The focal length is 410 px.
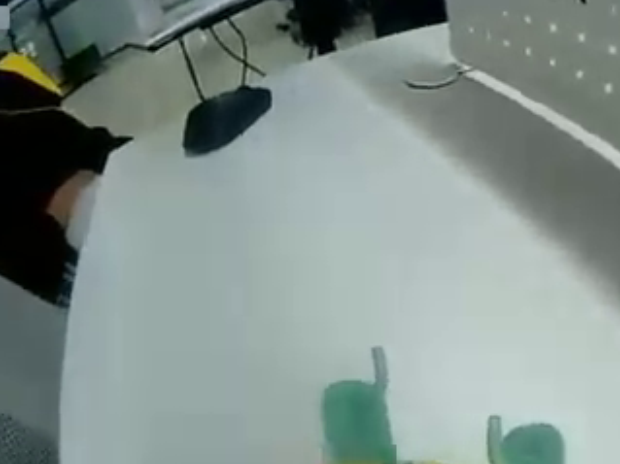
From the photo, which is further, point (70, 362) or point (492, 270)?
point (70, 362)

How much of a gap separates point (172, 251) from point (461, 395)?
20.6 cm

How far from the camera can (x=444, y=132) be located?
0.918 ft

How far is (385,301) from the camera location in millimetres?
187

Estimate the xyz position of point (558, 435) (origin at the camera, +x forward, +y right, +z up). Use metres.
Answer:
(0.110, 0.083, -0.071)

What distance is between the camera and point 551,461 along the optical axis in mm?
104

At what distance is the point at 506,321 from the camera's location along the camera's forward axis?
0.519 ft

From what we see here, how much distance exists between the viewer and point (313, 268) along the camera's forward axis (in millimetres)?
217

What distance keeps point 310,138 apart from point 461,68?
0.169m

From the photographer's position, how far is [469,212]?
0.700 ft

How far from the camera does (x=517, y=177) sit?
0.223 m

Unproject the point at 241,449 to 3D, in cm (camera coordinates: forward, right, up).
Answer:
(15.3, -3.2, -8.9)

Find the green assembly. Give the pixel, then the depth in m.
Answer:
[362, 418], 0.146 m

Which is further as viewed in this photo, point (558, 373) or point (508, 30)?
point (508, 30)

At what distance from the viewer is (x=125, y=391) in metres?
0.195

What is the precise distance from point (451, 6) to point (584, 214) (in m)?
0.237

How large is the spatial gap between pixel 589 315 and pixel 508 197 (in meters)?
0.089

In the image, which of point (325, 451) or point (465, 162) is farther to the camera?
point (465, 162)
